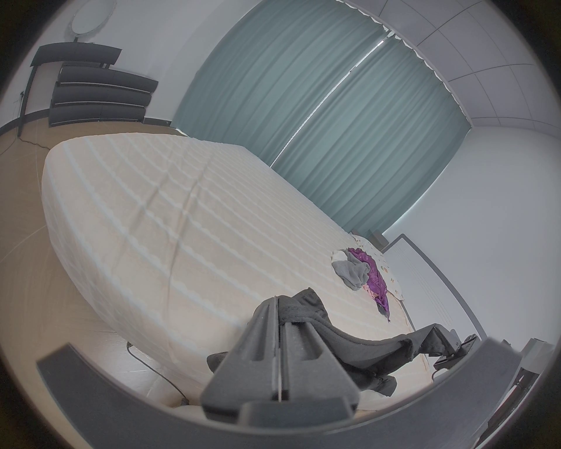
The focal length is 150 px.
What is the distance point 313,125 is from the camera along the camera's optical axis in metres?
1.440

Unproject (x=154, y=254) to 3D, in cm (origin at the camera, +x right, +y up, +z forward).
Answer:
(-22.7, -5.5, 22.3)

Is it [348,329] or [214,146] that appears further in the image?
[214,146]

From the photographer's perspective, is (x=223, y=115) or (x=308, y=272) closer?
(x=308, y=272)

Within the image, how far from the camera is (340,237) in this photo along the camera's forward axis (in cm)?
120.5

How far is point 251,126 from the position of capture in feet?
5.043

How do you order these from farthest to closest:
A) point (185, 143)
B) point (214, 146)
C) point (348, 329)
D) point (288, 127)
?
point (288, 127), point (214, 146), point (185, 143), point (348, 329)

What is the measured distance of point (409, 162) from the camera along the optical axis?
4.572ft

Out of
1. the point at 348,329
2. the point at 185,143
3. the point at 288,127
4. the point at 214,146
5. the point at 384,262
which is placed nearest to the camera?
the point at 348,329

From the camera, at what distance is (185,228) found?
310mm

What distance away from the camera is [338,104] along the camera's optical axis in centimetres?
129.4

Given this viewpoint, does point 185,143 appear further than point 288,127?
No

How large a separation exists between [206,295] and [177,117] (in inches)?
97.51

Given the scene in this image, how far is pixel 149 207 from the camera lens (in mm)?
274

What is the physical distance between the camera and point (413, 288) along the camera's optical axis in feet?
3.204

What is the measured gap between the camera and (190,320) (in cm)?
19.4

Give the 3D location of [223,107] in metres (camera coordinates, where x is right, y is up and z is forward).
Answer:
(-0.679, 1.407, 1.479)

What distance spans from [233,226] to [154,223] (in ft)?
0.702

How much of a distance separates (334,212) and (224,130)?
1.694 m

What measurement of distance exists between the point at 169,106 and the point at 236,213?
2226mm

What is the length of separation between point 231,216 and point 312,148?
1449 mm

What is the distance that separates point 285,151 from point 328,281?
148.3 centimetres

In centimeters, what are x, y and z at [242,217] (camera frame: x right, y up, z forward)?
(-12.6, 2.1, 49.6)
